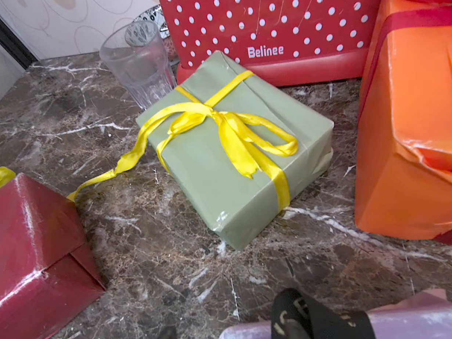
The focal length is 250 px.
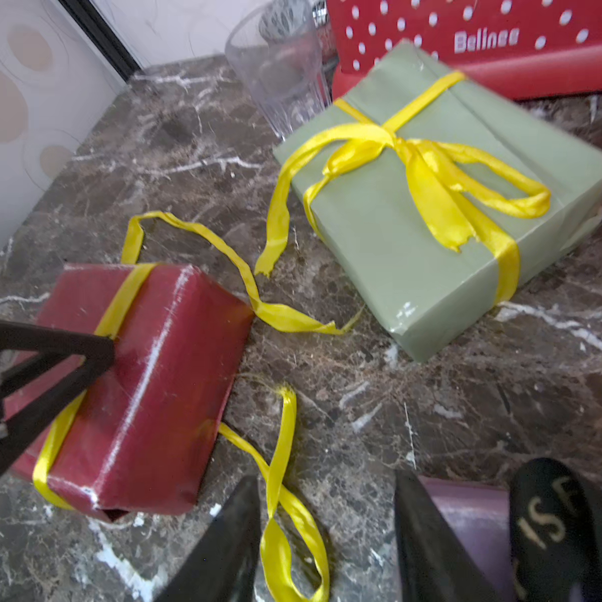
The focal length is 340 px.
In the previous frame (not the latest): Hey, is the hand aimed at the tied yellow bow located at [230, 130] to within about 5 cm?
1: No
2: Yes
2

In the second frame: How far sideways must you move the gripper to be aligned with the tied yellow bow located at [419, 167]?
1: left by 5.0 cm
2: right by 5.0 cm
2

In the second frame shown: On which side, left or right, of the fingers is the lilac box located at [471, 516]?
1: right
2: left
1

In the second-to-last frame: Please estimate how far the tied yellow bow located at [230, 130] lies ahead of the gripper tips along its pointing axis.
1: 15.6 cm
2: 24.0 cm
1

